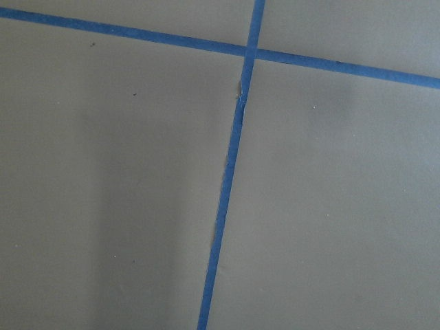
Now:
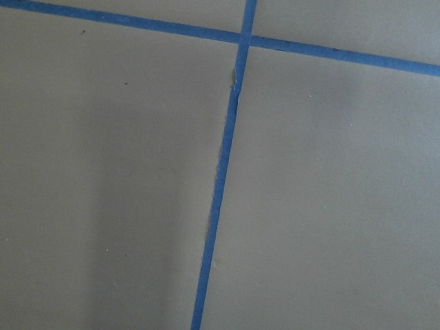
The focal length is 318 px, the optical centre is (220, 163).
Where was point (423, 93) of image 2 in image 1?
[424, 105]
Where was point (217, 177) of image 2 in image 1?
[223, 186]
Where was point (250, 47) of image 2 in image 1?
[256, 60]
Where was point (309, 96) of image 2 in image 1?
[313, 107]
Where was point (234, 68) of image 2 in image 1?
[240, 80]
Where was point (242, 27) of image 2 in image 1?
[248, 40]
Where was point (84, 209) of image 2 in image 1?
[93, 216]
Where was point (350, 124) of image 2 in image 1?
[353, 134]
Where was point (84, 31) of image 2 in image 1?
[93, 43]
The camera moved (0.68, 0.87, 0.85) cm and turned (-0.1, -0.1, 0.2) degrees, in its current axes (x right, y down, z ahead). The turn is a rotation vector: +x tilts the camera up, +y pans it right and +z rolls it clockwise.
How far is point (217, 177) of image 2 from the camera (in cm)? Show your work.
Match in image 1: (223, 186)
Lens distortion: small
Without the rotation = (223, 186) rotated by (0.1, 0.1, -0.2) degrees = (224, 185)
Parallax in y = 185 - 177 = 8 px, too small to triangulate
Estimated depth ≈ 32.9 cm
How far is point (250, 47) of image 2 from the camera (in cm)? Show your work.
Match in image 1: (256, 60)
Lens distortion: small
Without the rotation = (256, 60) rotated by (0.1, 0.1, -0.2) degrees = (256, 59)
Parallax in y = 59 - 47 = 12 px
Pixels from centre = 59 - 163 = -104 px
Depth = (focal length × move down - pixels from centre × move ahead) / parallax = (318 × 0.87 - (-104) × 0.85) / 12 = (276.66 - (-88.4)) / 12 = 365.06 / 12 = 30.4 cm
